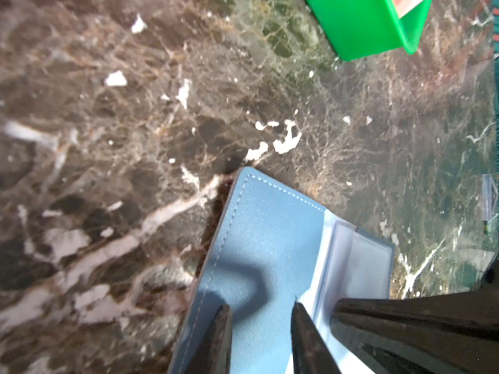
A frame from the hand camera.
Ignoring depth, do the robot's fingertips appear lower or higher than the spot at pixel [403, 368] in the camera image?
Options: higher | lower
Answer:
higher
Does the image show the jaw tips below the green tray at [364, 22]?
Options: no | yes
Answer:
yes
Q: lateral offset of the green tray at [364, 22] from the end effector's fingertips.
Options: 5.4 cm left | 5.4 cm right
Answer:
5.4 cm right
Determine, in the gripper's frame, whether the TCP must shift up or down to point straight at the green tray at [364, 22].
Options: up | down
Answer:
up
